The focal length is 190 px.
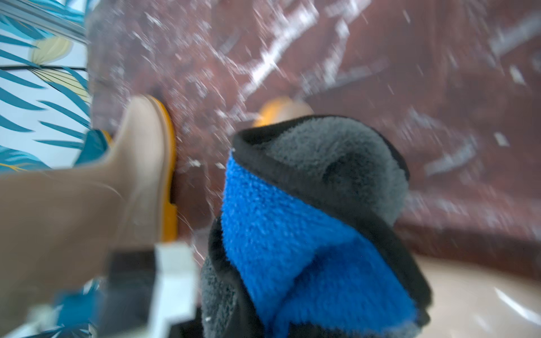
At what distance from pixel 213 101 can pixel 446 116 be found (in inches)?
10.04

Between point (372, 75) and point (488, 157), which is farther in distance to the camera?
point (372, 75)

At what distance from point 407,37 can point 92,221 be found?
14.69 inches

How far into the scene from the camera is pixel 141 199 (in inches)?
11.18

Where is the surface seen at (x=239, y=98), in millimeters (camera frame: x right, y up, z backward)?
(-35, 84, -249)

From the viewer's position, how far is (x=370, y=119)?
0.17m

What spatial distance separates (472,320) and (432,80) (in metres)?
0.17

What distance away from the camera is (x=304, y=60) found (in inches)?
7.98

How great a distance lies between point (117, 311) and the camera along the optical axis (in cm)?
9.0

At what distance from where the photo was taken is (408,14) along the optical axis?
0.16 metres

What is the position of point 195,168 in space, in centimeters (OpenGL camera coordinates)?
(-10.9, -0.3, -29.7)

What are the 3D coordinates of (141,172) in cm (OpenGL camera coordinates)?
(-18.8, -0.8, -28.7)

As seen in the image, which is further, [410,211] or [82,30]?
[82,30]

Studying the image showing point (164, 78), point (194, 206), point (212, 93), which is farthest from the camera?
point (164, 78)

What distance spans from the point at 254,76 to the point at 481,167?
0.22 m

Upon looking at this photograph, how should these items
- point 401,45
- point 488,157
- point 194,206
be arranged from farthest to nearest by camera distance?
point 194,206
point 401,45
point 488,157

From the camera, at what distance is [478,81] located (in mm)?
137

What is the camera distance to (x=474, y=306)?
0.14m

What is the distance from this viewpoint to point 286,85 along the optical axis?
0.21 meters

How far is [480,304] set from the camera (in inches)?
5.50

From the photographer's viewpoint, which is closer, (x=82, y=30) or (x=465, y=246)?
(x=465, y=246)

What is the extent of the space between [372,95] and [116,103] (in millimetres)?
512

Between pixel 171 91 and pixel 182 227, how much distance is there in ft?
0.70
